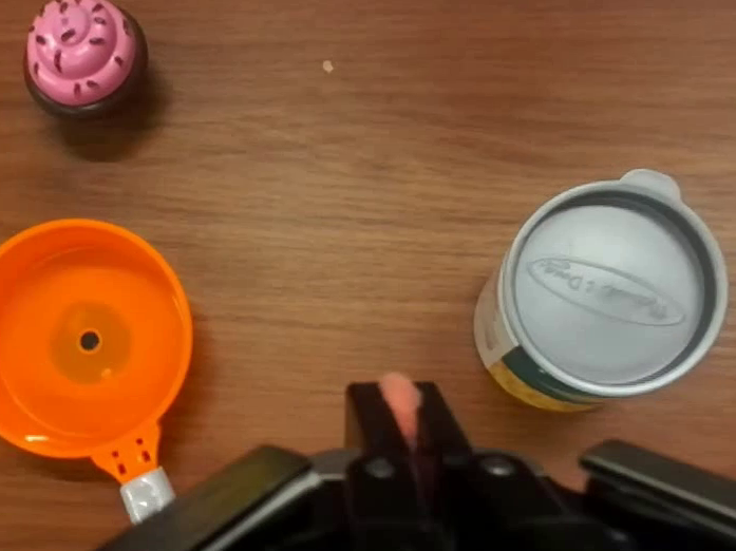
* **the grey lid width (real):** 7 cm
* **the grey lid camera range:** 24 cm
